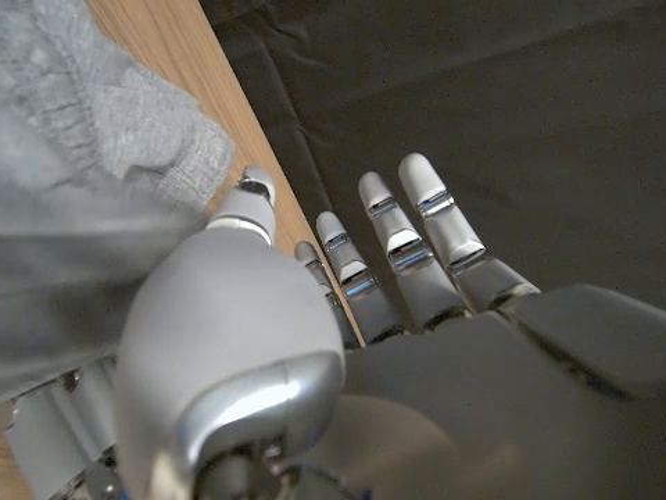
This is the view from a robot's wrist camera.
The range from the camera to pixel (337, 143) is 36.6 cm.
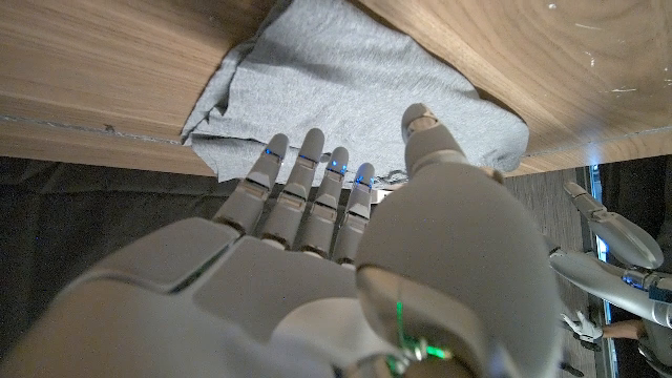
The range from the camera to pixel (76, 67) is 18.8 cm.
